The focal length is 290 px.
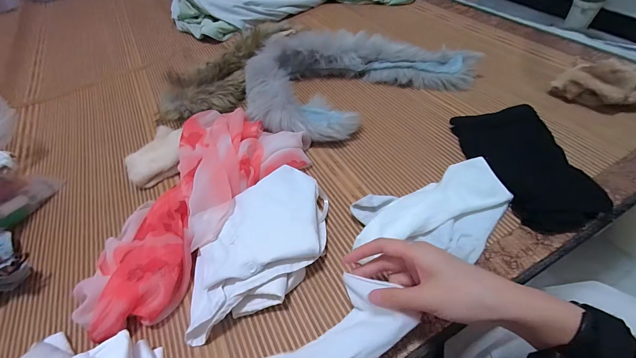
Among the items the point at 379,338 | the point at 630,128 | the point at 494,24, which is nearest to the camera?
the point at 379,338

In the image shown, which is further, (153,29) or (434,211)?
(153,29)

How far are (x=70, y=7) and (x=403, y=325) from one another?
148.0 centimetres

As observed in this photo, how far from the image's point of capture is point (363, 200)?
0.408m

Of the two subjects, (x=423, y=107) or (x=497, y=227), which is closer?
(x=497, y=227)

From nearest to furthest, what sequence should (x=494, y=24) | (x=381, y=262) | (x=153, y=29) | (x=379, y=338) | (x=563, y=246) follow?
(x=379, y=338) → (x=381, y=262) → (x=563, y=246) → (x=494, y=24) → (x=153, y=29)

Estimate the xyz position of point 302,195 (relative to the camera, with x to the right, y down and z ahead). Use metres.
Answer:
(-0.022, 0.022, 0.397)

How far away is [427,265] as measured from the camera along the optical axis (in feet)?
0.881

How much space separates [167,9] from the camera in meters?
0.998

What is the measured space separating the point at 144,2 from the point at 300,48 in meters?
0.803

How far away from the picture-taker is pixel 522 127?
1.539ft

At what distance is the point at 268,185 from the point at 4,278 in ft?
1.218

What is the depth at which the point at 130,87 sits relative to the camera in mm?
724

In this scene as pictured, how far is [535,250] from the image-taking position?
0.361 metres

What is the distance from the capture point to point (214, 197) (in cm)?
41.4

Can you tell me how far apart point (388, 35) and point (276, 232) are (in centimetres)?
68.4

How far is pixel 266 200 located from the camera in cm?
39.3

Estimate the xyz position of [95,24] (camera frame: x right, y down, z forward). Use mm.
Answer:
(-743, -516, 971)

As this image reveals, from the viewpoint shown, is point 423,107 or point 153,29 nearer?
point 423,107

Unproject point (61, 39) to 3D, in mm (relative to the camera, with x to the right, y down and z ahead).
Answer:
(-798, -434, 903)

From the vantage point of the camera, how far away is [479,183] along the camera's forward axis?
15.70 inches

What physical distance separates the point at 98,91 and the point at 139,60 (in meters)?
0.157

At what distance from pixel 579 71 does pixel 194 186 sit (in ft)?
2.148
